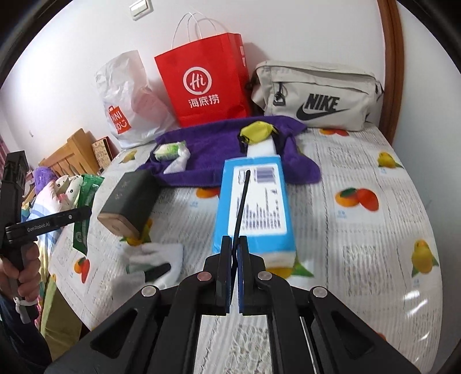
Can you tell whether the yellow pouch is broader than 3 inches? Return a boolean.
False

